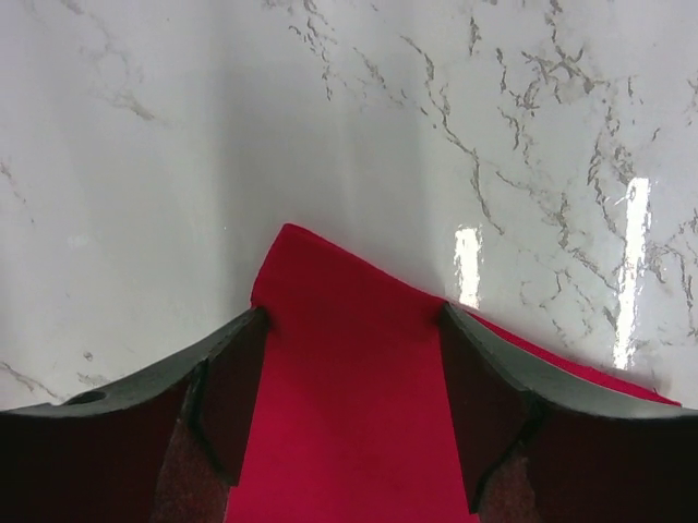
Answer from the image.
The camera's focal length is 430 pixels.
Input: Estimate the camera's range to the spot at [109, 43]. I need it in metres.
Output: Estimated at 0.127 m.
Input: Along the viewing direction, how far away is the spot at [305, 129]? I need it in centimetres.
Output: I'd estimate 13.5 cm.
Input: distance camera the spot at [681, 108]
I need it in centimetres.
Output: The spot at [681, 108] sits about 13.5 cm away.
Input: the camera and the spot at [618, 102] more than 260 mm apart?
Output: no
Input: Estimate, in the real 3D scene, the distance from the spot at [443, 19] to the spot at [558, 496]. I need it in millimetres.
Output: They're about 125 mm apart.
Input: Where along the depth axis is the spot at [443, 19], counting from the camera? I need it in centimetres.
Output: The camera is 12.6 cm from the spot at [443, 19].
